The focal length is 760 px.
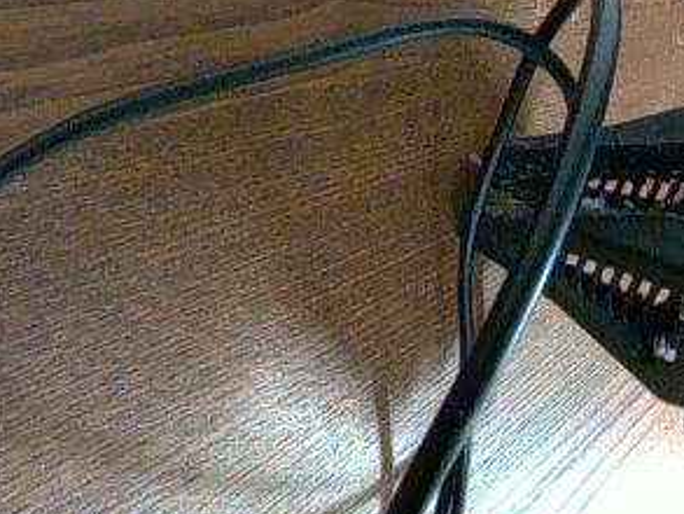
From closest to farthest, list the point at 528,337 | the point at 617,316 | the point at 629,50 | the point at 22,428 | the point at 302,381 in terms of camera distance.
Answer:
the point at 22,428 < the point at 302,381 < the point at 617,316 < the point at 528,337 < the point at 629,50

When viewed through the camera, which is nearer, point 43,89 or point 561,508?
point 43,89

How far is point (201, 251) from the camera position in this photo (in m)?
0.15

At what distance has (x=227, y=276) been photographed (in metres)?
0.15

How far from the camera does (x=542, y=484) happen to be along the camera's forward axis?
9.65 inches

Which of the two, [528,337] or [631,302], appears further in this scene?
[528,337]

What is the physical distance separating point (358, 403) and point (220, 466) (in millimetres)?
41

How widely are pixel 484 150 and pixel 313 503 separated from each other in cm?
11.1

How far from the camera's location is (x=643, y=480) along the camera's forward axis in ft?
1.00

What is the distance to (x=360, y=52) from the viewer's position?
0.18 m

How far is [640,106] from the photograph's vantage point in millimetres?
301

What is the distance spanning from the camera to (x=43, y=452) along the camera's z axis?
0.13 meters

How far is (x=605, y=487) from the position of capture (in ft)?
0.92

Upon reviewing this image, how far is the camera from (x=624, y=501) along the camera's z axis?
0.29m

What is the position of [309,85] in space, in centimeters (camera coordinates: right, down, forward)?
(-0.7, -3.8, 17.2)

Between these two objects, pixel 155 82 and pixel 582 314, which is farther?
pixel 582 314

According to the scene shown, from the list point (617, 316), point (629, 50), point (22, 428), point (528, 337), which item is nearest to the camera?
point (22, 428)

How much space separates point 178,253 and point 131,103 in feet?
0.09

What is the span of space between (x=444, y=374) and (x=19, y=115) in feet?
0.41

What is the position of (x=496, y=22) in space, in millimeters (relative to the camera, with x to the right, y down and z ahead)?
(44, -67, 217)

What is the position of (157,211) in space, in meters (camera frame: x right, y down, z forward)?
(-0.034, -0.008, 0.144)

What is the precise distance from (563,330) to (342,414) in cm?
11.0

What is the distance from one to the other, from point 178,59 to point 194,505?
8.6 cm
